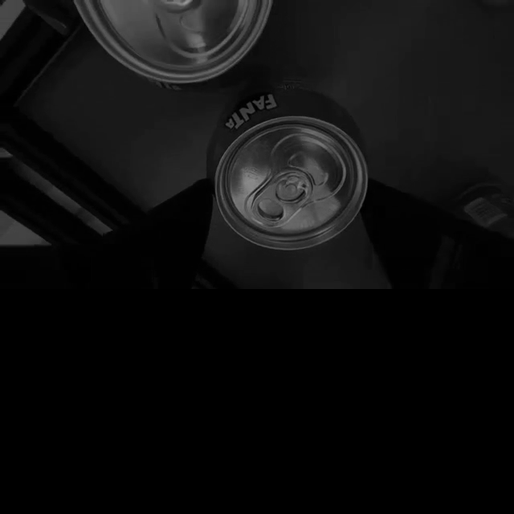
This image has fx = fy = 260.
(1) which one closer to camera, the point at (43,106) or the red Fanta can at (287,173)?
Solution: the red Fanta can at (287,173)
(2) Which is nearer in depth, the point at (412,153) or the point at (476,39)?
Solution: the point at (476,39)
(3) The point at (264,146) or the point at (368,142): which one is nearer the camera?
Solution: the point at (264,146)
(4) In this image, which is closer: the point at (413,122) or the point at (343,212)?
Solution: the point at (343,212)
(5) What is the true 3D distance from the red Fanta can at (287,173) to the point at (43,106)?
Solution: 21.5 cm
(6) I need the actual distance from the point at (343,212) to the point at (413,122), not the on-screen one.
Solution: 15.0 cm
